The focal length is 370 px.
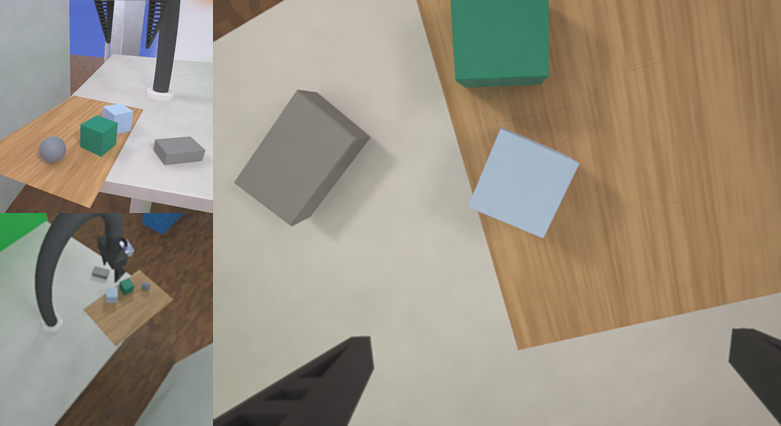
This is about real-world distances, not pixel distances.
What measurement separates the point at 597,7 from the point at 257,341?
36.6 cm

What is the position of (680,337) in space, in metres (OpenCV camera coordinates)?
(0.148, 0.101, 0.298)

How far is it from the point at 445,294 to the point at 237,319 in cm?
17.5

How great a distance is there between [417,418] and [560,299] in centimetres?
16.8

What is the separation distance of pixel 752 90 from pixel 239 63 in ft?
1.156

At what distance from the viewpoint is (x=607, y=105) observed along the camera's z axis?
25.5cm

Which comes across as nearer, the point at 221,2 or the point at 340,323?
the point at 340,323

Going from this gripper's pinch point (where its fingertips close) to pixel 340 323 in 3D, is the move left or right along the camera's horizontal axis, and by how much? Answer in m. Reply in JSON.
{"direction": "left", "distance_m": 0.141}

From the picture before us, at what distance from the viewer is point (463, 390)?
1.039ft

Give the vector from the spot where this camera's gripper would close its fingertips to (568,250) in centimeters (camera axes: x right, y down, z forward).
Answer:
(4.2, -0.4, 19.2)

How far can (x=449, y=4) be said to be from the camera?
242 millimetres

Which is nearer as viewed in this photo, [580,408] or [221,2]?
[580,408]

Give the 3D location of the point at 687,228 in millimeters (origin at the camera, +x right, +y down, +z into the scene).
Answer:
(142, 12, 275)

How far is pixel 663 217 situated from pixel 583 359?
0.133 m

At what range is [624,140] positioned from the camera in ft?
0.855

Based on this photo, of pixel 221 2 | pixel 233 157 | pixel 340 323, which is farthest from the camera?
pixel 221 2

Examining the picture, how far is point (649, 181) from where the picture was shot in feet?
0.876

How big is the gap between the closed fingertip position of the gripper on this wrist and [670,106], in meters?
0.223

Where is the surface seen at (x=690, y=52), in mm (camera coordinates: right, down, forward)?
(129, -107, 245)

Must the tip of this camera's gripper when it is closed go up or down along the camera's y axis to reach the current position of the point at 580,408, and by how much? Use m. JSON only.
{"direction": "down", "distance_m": 0.136}

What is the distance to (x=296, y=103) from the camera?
23.4cm

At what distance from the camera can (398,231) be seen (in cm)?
28.2

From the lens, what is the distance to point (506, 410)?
32.0 centimetres

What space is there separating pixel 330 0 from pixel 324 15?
0.034 feet

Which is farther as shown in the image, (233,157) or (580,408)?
(580,408)

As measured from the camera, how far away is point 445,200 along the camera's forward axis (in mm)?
275

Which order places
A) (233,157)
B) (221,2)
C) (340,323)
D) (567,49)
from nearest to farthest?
(567,49)
(233,157)
(340,323)
(221,2)
